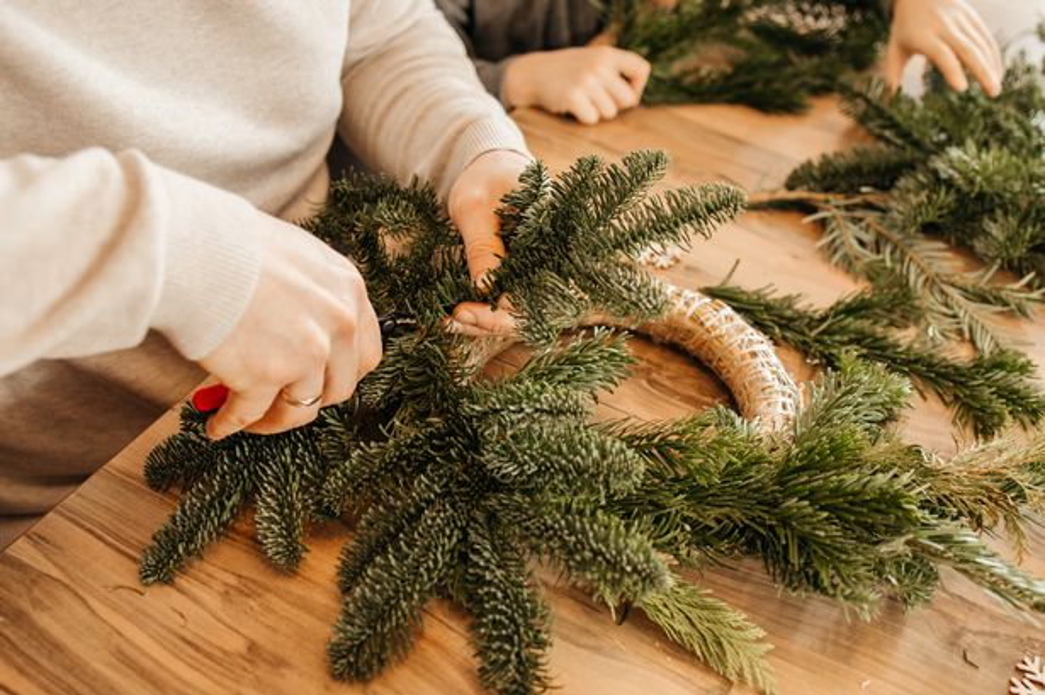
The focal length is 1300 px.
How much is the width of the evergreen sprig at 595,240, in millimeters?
My estimate is 88 mm.
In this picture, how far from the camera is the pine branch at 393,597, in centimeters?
64.1 cm, roughly.
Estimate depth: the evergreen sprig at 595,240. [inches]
Looks like 27.3 in.
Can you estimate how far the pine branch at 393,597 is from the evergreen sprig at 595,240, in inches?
roughly 8.4 in
